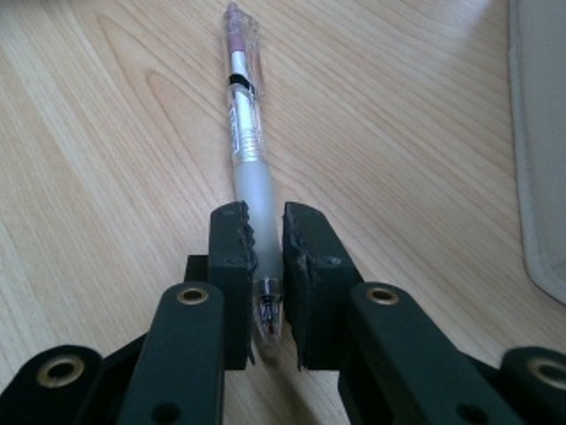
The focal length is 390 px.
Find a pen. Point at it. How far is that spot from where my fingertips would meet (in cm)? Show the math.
Where the fingertips would meet: at (262, 234), depth: about 11.2 cm
Pen: at (253, 181), depth: about 9.8 cm
Ahead = object depth - fingertip depth = 9.8 - 11.2 = -1.4 cm
Right of the fingertips: about -0.3 cm
Down from the fingertips: about -1.4 cm
Total distance = sqrt(ahead^2 + right^2 + down^2) = sqrt((-1.4)^2 + (-0.3)^2 + (-1.4)^2) = 2.0 cm
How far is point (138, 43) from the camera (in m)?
0.171
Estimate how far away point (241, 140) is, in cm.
12.7
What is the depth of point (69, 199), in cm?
12.7
